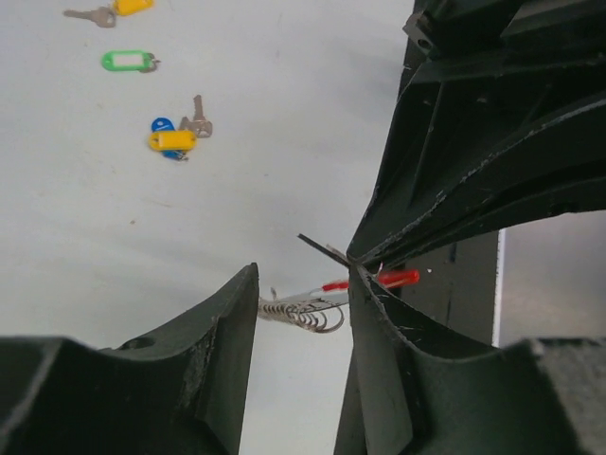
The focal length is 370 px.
<question>To drag the yellow-headed key at pixel 161,139 toward the centre of the photo, which way should it be pulled, left or right?</question>
<answer>Right</answer>
<question>If the yellow-headed key at pixel 161,139 were pushed a little toward the left edge of the frame, would it get farther from the centre?</question>
<answer>Yes</answer>
<question>Looking at this photo directly, which side of the picture is the bare metal key at pixel 104,16 on, right or left?</question>
<answer>Left</answer>
<question>Treating the image as a 2D array with row 0 at the bottom, is the yellow-headed key at pixel 161,139 in a lower-numbered row than the bare metal key at pixel 104,16?</question>
<answer>Yes</answer>
